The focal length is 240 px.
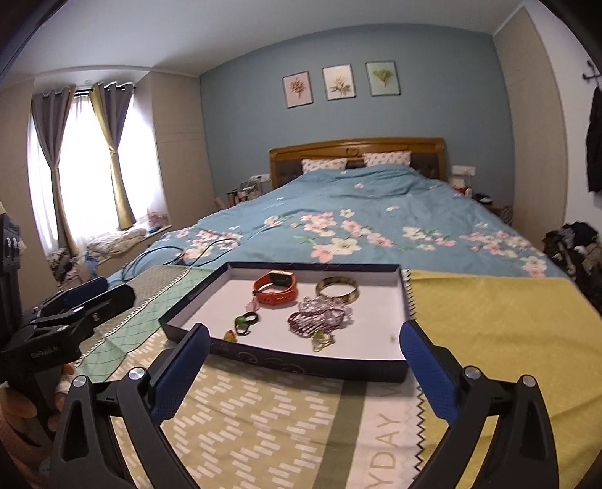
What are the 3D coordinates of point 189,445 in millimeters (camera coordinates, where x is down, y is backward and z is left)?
(168, -126, 97)

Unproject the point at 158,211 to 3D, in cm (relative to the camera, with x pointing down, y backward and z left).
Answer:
(-40.6, -234.1, 164.7)

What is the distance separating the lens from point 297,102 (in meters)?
2.21

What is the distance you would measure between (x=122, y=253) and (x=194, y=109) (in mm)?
1994

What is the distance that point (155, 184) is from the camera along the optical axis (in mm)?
2208

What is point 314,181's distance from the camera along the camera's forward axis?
2.01 meters

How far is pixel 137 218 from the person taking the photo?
224.3cm

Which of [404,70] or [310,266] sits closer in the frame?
[310,266]

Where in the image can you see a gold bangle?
[336,290]

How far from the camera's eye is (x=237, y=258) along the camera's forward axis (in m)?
0.65

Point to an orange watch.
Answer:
(274,288)

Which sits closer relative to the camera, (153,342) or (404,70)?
(153,342)

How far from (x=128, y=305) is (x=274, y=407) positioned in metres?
0.15

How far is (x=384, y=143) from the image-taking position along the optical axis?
2.01m

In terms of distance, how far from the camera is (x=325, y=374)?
0.19m

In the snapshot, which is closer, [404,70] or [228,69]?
[404,70]

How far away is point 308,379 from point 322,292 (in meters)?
0.15

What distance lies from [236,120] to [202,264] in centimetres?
239.8

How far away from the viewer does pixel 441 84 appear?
63.16 inches

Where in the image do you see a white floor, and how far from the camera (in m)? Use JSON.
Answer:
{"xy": [382, 328], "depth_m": 0.249}
